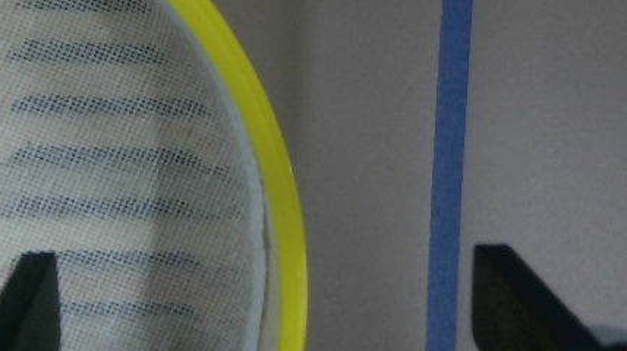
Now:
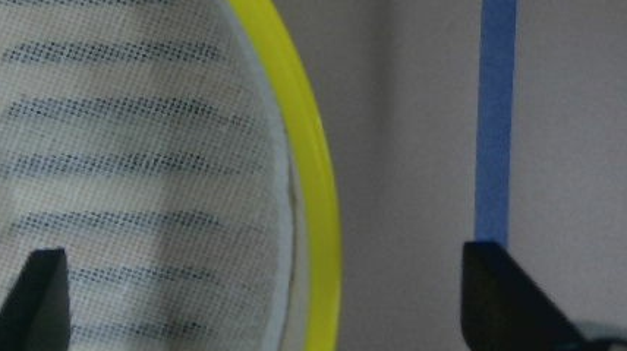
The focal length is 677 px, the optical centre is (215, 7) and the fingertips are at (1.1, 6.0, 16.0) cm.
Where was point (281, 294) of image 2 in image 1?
[253, 330]
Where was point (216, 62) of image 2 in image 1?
[202, 117]
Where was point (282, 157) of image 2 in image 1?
[257, 204]
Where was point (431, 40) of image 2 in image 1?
[392, 102]
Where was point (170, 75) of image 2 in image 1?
[161, 128]
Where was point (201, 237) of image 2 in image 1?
[183, 276]
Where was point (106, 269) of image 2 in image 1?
[95, 303]
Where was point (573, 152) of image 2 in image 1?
[517, 207]
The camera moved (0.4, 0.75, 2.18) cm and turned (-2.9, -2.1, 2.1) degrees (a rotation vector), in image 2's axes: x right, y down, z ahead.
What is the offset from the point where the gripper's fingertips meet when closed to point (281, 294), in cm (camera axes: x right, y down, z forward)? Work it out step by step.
Match in image 1: (253, 330)
Lens distortion: small
Without the rotation = (253, 330) rotated by (2.9, 2.1, -2.1) degrees = (288, 288)
Shift in x = 288 - 281 = 7 px, too small to triangulate
Estimated depth ≈ 15.9 cm
Right of the camera = (x - centre x) × depth / focal length = (281 - 215) × 15.9 / 677 = 1.6 cm
Down from the camera = (y - centre y) × depth / focal length = (294 - 7) × 15.9 / 677 = 6.7 cm
Offset = (right, down, depth) - fingertips = (1.6, 6.7, 15.9) - (1.1, 6.0, 16.0) = (0.5, 0.7, -0.1) cm
Between the fingers? yes
